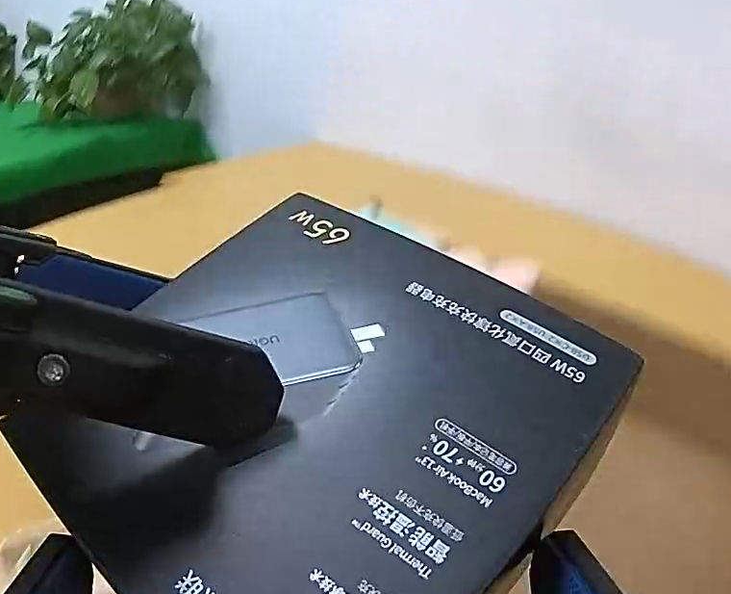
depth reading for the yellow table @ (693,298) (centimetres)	70.6
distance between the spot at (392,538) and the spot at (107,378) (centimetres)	5.6
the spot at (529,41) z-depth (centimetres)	88.5
